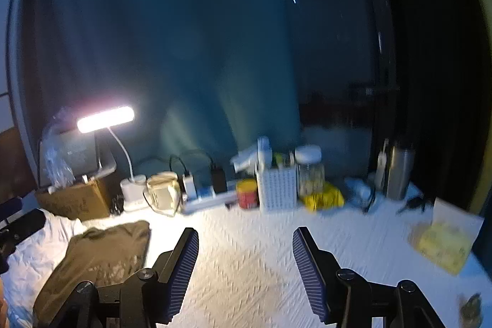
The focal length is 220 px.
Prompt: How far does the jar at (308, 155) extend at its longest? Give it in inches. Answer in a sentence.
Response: At its longest, the jar at (308, 155) measures roughly 4.7 inches.

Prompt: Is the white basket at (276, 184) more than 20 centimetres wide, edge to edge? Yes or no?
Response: No.

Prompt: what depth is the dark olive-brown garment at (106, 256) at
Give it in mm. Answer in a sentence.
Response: The dark olive-brown garment at (106, 256) sits 407 millimetres from the camera.

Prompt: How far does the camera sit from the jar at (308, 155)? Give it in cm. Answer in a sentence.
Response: From the lens, the jar at (308, 155) is about 49.7 centimetres away.

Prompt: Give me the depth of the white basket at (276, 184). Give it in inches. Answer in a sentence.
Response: The z-distance from the camera to the white basket at (276, 184) is 20.6 inches.

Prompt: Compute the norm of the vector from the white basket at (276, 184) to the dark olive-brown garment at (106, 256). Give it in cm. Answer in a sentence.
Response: The distance from the white basket at (276, 184) to the dark olive-brown garment at (106, 256) is 44.4 centimetres.

